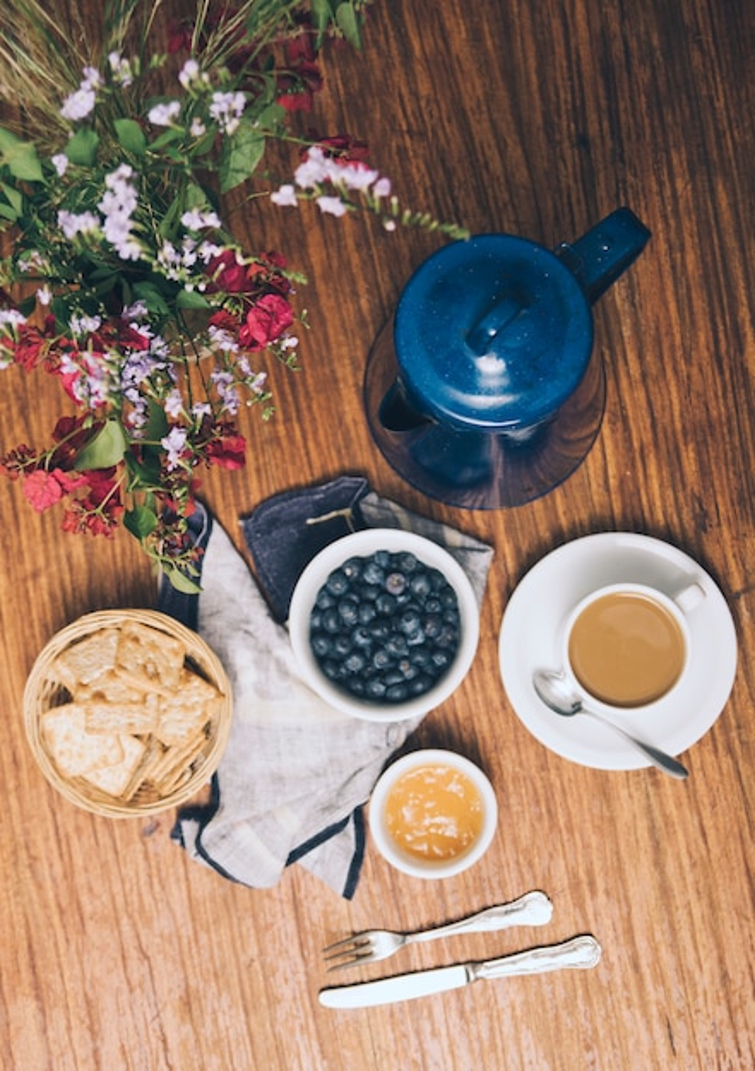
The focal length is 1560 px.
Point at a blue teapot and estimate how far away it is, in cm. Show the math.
Location: (495, 363)
Endpoints: (420, 490), (618, 209)
Size in the image = √((618 - 420)² + (490 - 209)²) = 344 px
Real size ≈ 19.7 cm
Depth = focal length · real size / size in the image = 1560 · 19.7 / 344 = 89.3 cm
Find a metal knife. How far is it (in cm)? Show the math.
Location: (461, 976)
Endpoints: (321, 1003), (598, 948)
Size in the image = √((598 - 321)² + (1003 - 948)²) = 282 px
Real size ≈ 18.6 cm
Depth = focal length · real size / size in the image = 1560 · 18.6 / 282 = 102.9 cm
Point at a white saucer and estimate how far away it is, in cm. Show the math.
Location: (545, 640)
Endpoints: (523, 579), (714, 721)
Size in the image = √((714 - 523)² + (721 - 579)²) = 238 px
Real size ≈ 15.5 cm
Depth = focal length · real size / size in the image = 1560 · 15.5 / 238 = 101.6 cm
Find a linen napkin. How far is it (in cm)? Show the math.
Location: (274, 707)
Endpoints: (271, 885), (309, 488)
Size in the image = √((309 - 271)² + (885 - 488)²) = 399 px
Real size ≈ 26.4 cm
Depth = focal length · real size / size in the image = 1560 · 26.4 / 399 = 103.2 cm
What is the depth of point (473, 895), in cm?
103.8
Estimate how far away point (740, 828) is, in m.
1.03
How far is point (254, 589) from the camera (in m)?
1.03
